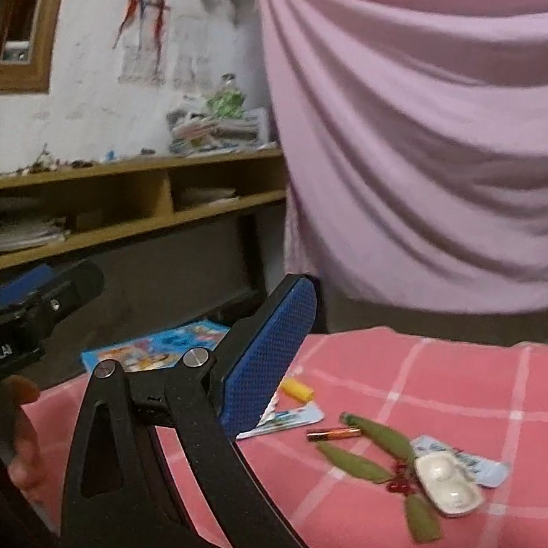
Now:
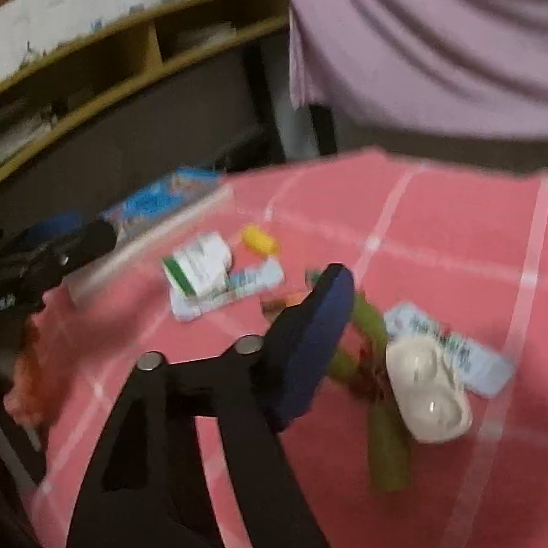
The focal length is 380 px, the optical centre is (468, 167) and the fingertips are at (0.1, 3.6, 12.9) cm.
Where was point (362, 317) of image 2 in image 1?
[394, 442]
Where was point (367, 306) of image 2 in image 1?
[395, 435]
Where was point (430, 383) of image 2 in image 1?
[450, 479]
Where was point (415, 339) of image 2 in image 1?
[436, 454]
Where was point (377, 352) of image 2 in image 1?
[409, 464]
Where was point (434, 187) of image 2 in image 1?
[438, 356]
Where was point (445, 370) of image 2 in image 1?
[461, 470]
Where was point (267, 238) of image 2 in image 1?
[304, 388]
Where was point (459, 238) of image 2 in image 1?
[462, 392]
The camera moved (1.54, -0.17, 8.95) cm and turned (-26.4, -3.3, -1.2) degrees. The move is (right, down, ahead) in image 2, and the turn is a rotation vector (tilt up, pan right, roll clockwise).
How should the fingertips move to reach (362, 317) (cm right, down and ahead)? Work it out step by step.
Match in image 1: (394, 442)
Lens distortion: too large to triangulate
Depth by eye ~ 17.8 cm
Right of the camera ~ -5.4 cm
Down from the camera ~ 7.7 cm
From the fingertips = (right, down, depth) - fingertips = (-5.4, 7.7, 17.8) - (0.1, 3.6, 12.9) = (-5.5, 4.1, 4.9) cm
If I closed now, would that point be between the fingertips? no
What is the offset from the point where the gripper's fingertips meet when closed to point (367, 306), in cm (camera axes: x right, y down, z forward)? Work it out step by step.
Match in image 1: (395, 435)
Lens distortion: too large to triangulate
Depth by eye ~ 18.4 cm
Right of the camera ~ -5.3 cm
Down from the camera ~ 7.2 cm
From the fingertips = (right, down, depth) - fingertips = (-5.3, 7.2, 18.4) - (0.1, 3.6, 12.9) = (-5.4, 3.6, 5.5) cm
If I closed now, would that point be between the fingertips? no
